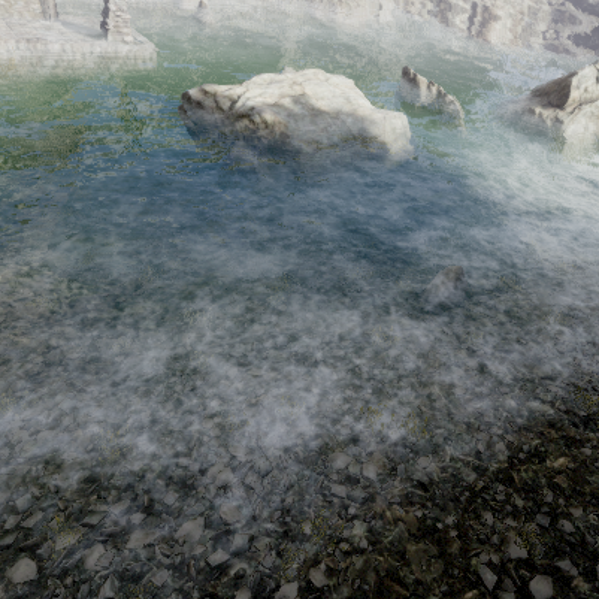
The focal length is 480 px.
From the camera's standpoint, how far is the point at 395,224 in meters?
11.5

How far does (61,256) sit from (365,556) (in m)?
7.47

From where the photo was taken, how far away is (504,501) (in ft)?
17.8

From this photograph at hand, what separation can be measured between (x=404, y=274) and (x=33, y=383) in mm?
6405

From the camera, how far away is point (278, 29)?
22.1m

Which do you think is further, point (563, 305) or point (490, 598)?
point (563, 305)

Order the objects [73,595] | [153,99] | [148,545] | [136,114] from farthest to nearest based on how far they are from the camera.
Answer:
[153,99] > [136,114] > [148,545] > [73,595]

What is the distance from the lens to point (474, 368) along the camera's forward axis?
7292mm

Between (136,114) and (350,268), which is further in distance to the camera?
(136,114)

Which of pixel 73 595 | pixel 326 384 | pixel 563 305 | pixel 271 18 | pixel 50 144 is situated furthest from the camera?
pixel 271 18

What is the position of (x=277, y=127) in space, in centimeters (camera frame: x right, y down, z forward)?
(-56, -455, 1232)

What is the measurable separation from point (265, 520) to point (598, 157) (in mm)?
18577

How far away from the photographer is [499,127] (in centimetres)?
1698

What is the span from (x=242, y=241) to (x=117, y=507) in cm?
584

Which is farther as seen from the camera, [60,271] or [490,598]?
[60,271]

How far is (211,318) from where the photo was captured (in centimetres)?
824

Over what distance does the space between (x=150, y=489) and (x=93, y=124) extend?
37.1 ft

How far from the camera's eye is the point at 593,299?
8.96m

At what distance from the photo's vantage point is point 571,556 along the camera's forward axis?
490 centimetres

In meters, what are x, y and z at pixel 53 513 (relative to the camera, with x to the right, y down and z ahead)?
(-2.47, 2.14, 5.69)

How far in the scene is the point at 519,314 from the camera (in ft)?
27.9

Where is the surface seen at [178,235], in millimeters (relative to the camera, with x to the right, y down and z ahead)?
(-2434, -1391, 10272)

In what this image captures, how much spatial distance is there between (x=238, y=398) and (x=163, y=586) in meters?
2.34
